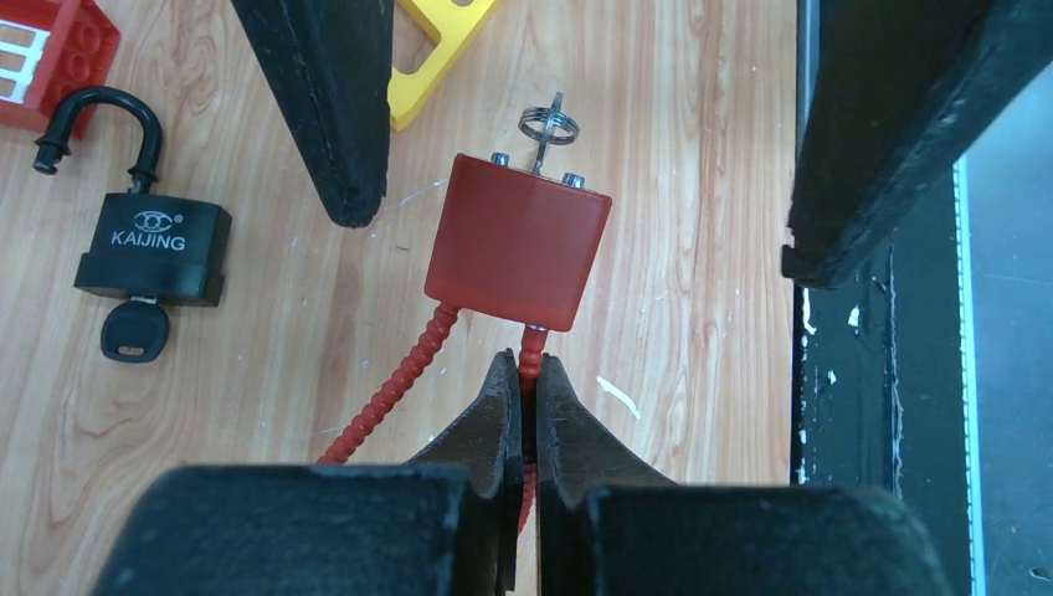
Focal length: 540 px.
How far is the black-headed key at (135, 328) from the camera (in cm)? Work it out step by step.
Physical size ≈ 2.9 cm
Edge pixels: (135, 299), (135, 363)
Apparent size = 363 − 299 = 64 px
Distance from the camera = focal length × physical size / apparent size = 540 × 2.9 / 64 = 24.5 cm
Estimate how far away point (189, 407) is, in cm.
26.0
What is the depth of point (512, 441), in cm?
9.0
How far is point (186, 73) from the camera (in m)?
0.285
